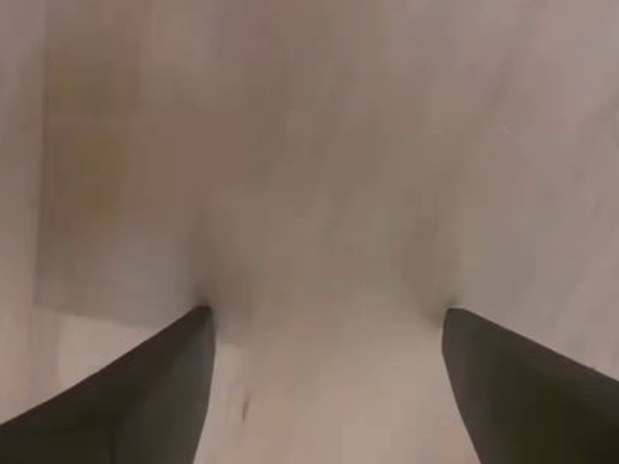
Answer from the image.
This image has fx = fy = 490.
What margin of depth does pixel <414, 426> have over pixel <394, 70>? approximately 0.048 meters
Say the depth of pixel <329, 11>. approximately 0.073 meters
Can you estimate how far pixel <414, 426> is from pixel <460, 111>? approximately 0.082 meters
